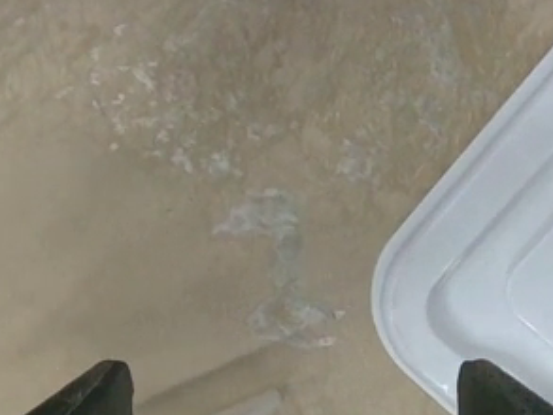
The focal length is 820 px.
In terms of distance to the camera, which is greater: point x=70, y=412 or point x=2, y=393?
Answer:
Point x=2, y=393 is farther.
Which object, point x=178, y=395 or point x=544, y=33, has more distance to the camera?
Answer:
The farther one is point x=178, y=395.
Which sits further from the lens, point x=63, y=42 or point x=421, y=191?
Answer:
Point x=63, y=42 is the farther one.
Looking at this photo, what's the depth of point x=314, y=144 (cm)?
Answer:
The camera is 28 centimetres from point x=314, y=144.
